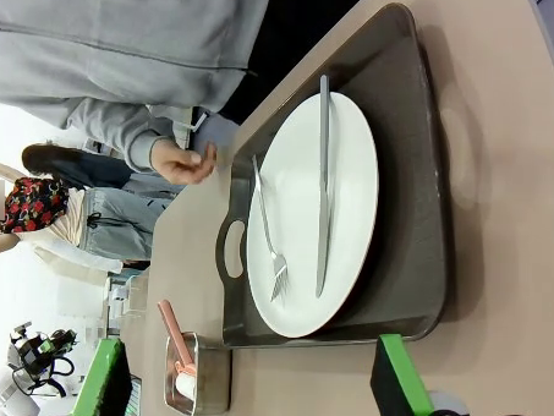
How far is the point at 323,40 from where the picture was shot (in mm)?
526

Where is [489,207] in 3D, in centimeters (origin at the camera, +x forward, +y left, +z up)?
(27.7, -14.4, 0.2)

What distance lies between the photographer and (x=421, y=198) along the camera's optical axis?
336mm

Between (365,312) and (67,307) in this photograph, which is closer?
(365,312)

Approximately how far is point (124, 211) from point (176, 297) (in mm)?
1119

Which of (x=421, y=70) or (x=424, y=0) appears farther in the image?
(x=424, y=0)

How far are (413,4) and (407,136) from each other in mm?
137

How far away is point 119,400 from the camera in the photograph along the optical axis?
0.379 ft

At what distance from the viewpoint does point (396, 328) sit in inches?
12.75

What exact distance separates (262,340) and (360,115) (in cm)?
28.4

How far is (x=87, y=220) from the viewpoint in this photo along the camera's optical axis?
1819mm

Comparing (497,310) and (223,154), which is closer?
(497,310)

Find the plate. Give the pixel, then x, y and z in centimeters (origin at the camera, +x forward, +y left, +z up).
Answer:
(350, 164), at (40.4, -6.8, 4.0)

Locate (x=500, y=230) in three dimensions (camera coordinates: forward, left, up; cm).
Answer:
(26.5, -14.7, -1.3)

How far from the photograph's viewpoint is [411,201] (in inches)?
13.63

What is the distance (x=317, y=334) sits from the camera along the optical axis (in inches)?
16.31

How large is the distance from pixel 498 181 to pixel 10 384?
48.86 inches

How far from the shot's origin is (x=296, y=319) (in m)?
0.436
